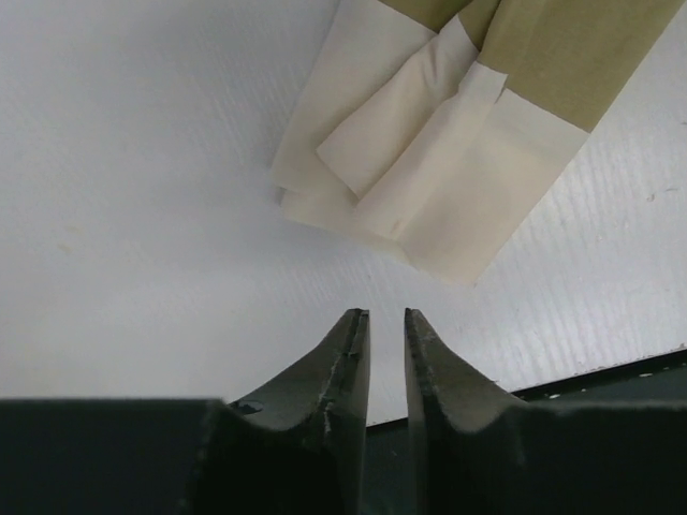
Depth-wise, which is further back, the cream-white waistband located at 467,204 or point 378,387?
Point 378,387.
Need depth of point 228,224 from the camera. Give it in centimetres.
20.7 cm.
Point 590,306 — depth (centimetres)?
19.4 cm.
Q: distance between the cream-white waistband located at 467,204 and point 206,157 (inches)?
4.3 in.
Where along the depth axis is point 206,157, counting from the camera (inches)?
7.7 in.
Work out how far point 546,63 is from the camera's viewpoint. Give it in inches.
6.0 in.
